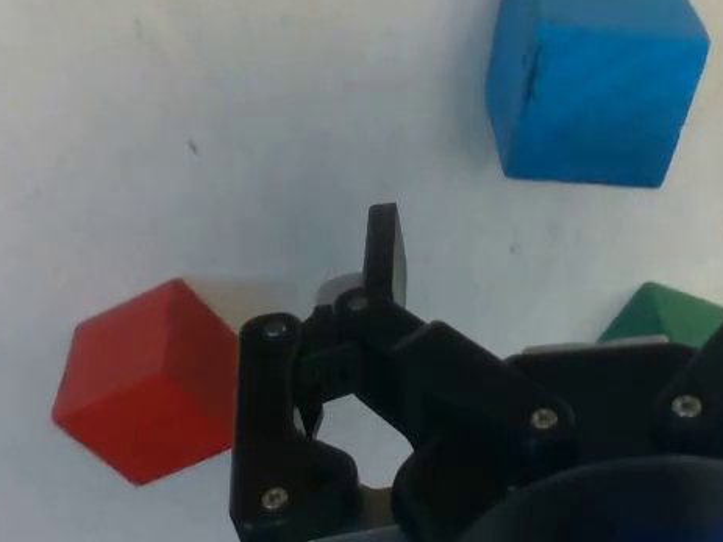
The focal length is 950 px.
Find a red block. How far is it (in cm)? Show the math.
Location: (149, 380)
Edges: (112, 309), (186, 466)
Size in the image = √((186 - 112)² + (466 - 309)²) = 174 px
Real size ≈ 6.6 cm
Distance = focal length × real size / size in the image = 950 × 6.6 / 174 = 36.0 cm
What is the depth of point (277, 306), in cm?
37.6
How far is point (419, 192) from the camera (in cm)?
34.2
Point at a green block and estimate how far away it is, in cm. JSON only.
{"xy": [669, 317], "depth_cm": 36.6}
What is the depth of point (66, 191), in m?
0.331
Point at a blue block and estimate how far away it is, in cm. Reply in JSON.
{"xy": [597, 67], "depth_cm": 25.5}
